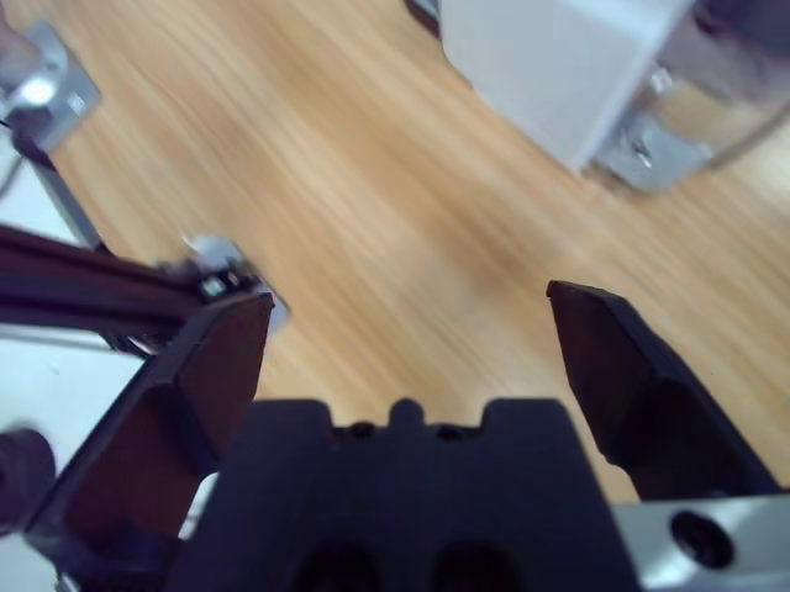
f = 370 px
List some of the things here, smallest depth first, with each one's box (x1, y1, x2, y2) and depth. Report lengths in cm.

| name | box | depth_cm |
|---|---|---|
| black metal bar | [0, 227, 204, 335] | 19.2 |
| metal bracket | [596, 113, 713, 192] | 25.7 |
| metal bracket | [185, 236, 290, 337] | 35.8 |
| black metal bar | [15, 138, 109, 253] | 41.2 |
| metal bracket | [2, 21, 101, 153] | 42.0 |

